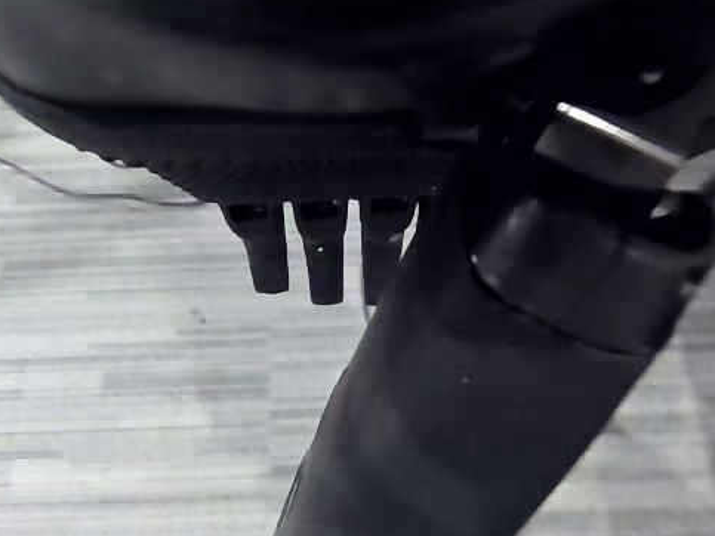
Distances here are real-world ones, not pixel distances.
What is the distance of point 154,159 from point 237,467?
60.6 cm

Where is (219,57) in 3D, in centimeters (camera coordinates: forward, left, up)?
(5.2, 1.5, 2.3)

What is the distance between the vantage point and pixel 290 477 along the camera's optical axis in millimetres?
581

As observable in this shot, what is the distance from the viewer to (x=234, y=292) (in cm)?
67.7

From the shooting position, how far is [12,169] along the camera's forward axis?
776mm

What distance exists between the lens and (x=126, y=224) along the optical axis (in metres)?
0.726

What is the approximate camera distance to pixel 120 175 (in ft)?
2.427

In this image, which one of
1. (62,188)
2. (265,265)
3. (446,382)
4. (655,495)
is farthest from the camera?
(62,188)

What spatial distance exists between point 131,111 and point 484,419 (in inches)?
2.63

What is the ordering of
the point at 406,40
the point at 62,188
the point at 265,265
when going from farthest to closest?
the point at 62,188
the point at 265,265
the point at 406,40

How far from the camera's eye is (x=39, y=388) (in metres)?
0.651

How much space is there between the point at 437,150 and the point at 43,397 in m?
0.770

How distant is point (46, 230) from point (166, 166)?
2.597 ft

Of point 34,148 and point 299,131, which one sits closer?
point 299,131

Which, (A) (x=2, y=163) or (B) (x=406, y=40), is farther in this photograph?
(A) (x=2, y=163)

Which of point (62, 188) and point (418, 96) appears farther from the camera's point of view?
point (62, 188)

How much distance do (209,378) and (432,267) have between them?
63.4 centimetres

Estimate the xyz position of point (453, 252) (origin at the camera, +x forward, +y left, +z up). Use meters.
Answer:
(0.063, -0.014, 0.002)

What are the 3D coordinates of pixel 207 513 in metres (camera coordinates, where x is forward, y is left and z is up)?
(0.572, 0.198, -0.324)

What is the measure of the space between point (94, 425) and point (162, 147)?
69.6 centimetres

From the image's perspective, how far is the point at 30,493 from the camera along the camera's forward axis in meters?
0.596

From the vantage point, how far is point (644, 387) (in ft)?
1.975

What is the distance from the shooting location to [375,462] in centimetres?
8.4
